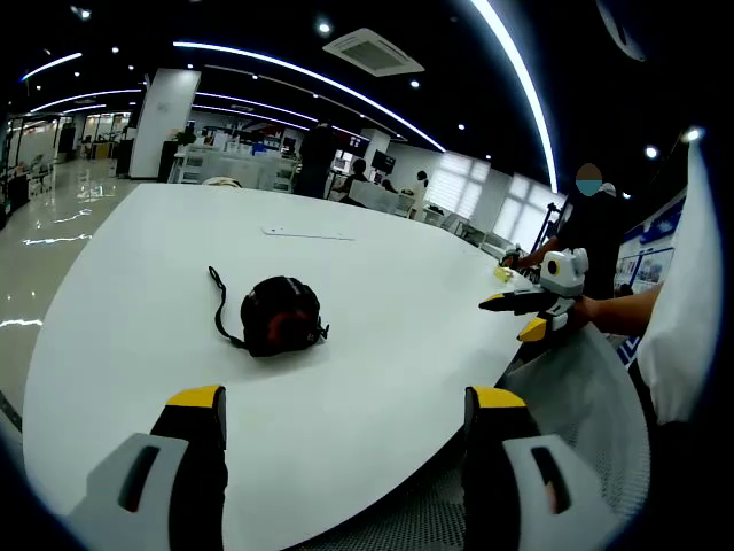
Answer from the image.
Which of pixel <431, 411> and pixel <369, 310> is at the front, depth-wise? Pixel <431, 411> is closest.
How far into the scene is pixel <365, 199>, counting from the camera? Looks like 2.14 meters.
How far away from the viewer does pixel <413, 235> sit? That's 1.21 meters.
How far off is pixel <412, 139> from whoever took this picture? It's roughly 6.08 meters from the lens.
Report the depth value at pixel <381, 164>. Depth: 4.41 meters.
Looking at this photo, what's the depth of pixel <267, 276>? About 0.41 meters.
what is distance between pixel <365, 199> and pixel <369, 310> Close to 1.89 meters.
